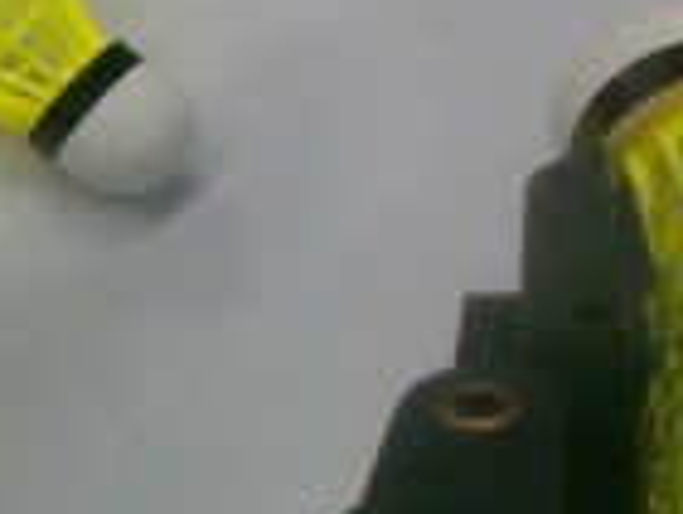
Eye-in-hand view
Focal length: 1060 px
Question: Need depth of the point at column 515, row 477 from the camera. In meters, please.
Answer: 0.066 m.

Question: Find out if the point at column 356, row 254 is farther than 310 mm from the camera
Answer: No.

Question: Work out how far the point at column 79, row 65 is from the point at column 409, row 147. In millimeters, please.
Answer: 76 mm.

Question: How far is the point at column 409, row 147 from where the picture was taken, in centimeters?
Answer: 24.6 cm.

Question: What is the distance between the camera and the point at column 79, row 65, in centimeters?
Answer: 20.4 cm.

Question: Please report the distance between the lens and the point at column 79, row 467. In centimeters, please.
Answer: 19.4 cm.

